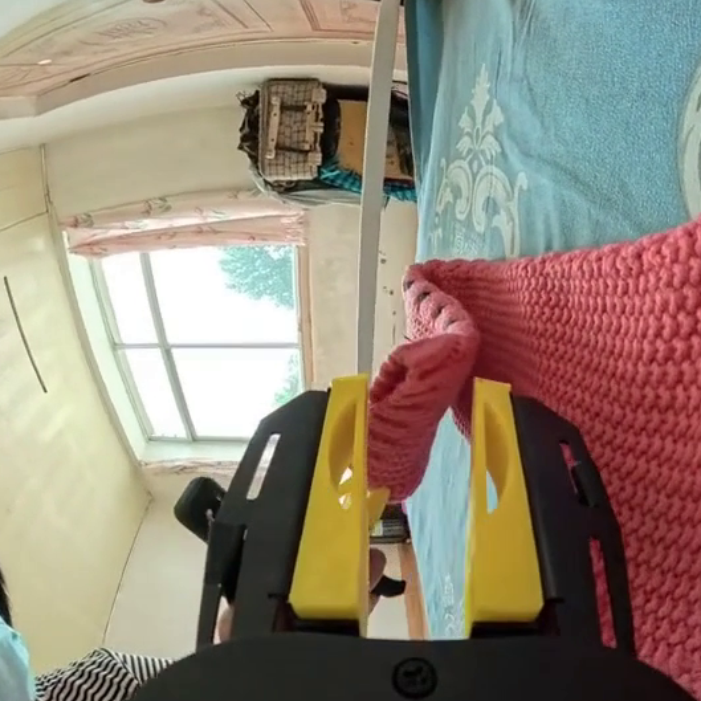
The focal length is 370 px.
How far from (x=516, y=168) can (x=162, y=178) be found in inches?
118.08

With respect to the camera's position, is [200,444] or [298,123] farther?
[200,444]

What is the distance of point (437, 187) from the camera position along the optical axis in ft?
1.641

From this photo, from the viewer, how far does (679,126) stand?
0.333 feet

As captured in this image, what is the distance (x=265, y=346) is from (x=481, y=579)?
11.571 feet

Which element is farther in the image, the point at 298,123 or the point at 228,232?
the point at 228,232

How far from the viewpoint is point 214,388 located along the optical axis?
149.39 inches

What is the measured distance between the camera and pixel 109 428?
3.570 m

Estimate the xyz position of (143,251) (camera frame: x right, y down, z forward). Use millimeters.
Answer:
(-1674, -814, 2768)

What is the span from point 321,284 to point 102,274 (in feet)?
7.089

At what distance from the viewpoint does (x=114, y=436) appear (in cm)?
362.6

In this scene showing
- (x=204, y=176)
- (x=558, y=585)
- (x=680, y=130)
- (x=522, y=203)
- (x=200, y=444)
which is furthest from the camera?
(x=200, y=444)

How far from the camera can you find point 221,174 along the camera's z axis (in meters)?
2.531

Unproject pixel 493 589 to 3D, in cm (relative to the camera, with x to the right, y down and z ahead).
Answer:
(2.5, 4.3, 5.5)

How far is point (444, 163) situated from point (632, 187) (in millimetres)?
372

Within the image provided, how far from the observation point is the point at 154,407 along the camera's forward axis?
395.3 centimetres

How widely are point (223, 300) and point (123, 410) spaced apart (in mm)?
1795

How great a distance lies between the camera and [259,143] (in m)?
1.808

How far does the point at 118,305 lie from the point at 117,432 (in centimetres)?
138.8

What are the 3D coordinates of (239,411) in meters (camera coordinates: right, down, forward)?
(-1.212, 0.628, 3.925)

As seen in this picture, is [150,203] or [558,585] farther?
[150,203]

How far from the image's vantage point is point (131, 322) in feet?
11.317

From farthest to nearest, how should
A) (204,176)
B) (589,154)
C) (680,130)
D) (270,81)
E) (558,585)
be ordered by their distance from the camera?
(204,176)
(270,81)
(589,154)
(680,130)
(558,585)
